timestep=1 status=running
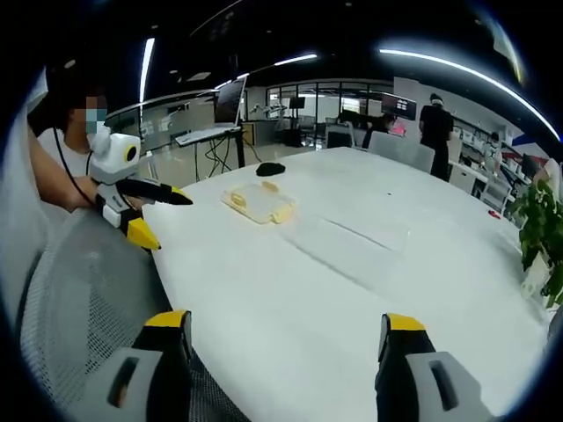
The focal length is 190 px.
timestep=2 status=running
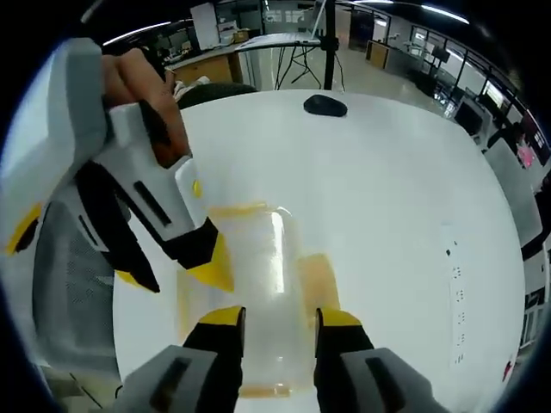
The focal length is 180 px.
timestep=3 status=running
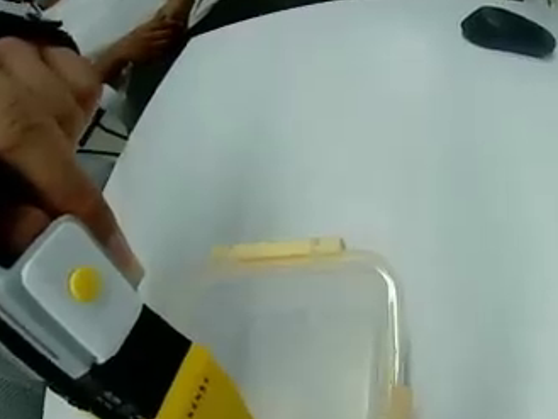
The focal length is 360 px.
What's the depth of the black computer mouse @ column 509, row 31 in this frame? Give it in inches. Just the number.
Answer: 11.2
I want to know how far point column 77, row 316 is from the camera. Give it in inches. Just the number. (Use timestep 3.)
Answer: 2.6
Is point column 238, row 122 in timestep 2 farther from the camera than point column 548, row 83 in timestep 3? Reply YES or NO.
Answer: YES
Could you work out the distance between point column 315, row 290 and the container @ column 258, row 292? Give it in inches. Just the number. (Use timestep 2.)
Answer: 2.7
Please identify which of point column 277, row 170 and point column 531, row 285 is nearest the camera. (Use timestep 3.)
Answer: point column 531, row 285
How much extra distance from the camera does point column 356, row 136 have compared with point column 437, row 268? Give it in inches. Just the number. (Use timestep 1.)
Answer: 129.0
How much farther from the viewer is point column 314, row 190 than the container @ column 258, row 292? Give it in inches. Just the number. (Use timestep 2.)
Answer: 2.3
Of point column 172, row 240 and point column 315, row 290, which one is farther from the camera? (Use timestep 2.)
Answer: point column 315, row 290
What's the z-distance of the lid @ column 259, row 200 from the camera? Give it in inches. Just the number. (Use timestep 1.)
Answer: 17.5
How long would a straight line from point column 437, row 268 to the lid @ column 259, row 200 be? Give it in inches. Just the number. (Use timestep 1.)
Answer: 16.4
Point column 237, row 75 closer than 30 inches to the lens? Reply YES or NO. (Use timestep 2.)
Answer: NO
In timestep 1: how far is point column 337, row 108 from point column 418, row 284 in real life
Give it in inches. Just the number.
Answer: 225.9
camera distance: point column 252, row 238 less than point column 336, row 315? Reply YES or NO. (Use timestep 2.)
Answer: NO
